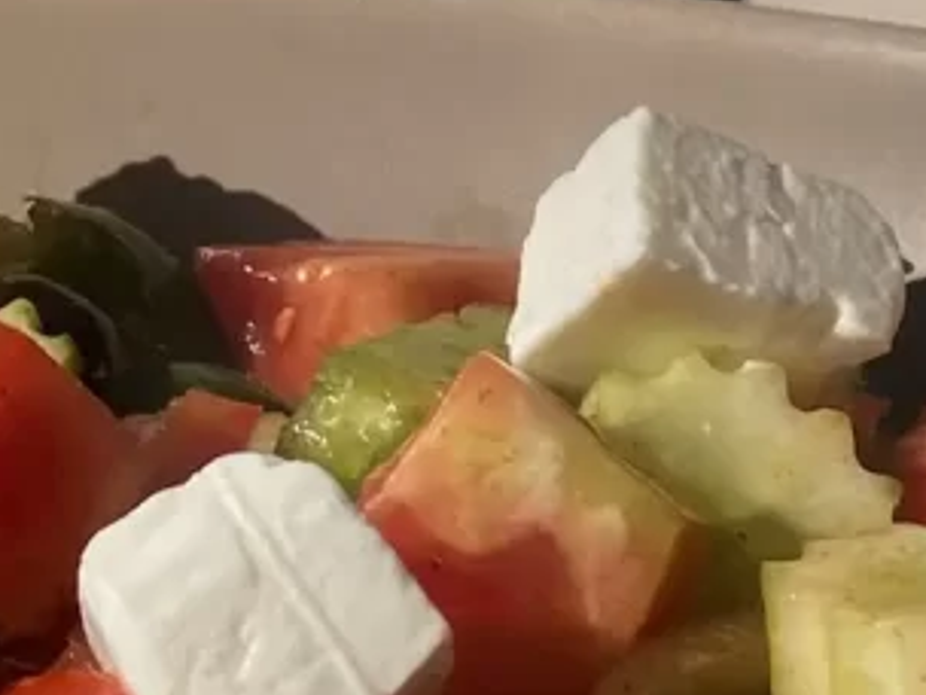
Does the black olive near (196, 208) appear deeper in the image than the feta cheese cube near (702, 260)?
Yes

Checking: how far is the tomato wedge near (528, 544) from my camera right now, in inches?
12.7 inches

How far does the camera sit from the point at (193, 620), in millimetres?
311 millimetres

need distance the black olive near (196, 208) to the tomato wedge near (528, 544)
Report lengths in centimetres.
8.7 centimetres

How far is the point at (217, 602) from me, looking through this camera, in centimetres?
31.1 centimetres

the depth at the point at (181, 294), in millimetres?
388 millimetres

